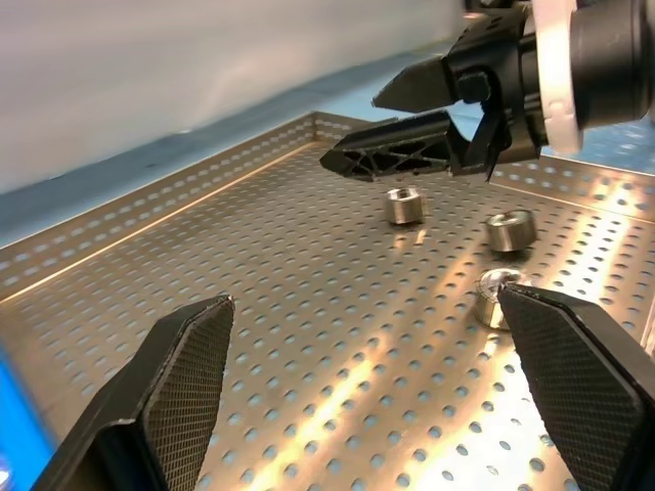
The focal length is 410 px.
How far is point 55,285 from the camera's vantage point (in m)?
0.327

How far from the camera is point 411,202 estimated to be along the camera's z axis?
1.134 ft

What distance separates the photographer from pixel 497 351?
0.239 meters

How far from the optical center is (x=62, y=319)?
29.4 cm

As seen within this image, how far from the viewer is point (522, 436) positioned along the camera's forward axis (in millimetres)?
198

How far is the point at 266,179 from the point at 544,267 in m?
0.287

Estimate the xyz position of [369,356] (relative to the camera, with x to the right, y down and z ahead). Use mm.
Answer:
(25, 66, 243)

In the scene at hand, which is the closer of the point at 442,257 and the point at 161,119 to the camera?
the point at 442,257

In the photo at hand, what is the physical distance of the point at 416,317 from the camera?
26.5 centimetres

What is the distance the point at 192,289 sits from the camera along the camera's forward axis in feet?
1.010

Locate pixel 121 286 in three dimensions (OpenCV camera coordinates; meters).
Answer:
(-0.165, 0.031, 0.318)

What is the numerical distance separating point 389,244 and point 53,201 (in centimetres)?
38.5

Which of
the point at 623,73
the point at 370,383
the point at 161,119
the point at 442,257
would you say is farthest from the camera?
the point at 161,119

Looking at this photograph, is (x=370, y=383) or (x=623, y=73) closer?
(x=623, y=73)

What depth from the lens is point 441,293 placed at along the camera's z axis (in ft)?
0.923

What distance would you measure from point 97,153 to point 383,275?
1.457ft

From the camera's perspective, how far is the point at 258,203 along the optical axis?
40.4 centimetres

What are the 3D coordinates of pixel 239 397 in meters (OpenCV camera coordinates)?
(-0.050, 0.085, 0.227)

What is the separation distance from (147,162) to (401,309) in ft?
1.337

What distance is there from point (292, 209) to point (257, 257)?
0.076 m

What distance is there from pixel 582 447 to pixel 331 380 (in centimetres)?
17.1

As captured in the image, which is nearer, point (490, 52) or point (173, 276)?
point (490, 52)

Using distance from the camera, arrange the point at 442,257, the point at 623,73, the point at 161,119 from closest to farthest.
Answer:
1. the point at 623,73
2. the point at 442,257
3. the point at 161,119
